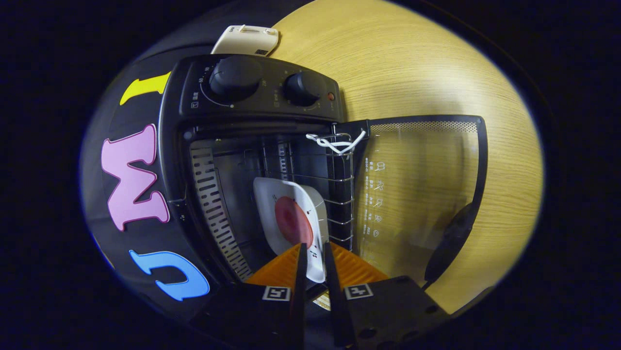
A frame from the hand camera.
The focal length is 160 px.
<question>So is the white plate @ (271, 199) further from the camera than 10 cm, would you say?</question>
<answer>Yep</answer>
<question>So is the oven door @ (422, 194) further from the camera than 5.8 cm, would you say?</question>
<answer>Yep</answer>
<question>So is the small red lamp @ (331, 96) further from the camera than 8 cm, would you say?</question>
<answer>Yep</answer>
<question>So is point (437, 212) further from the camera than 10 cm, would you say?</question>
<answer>Yep</answer>
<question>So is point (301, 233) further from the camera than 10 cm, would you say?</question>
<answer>Yep</answer>
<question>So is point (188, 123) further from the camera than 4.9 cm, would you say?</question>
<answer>Yep</answer>
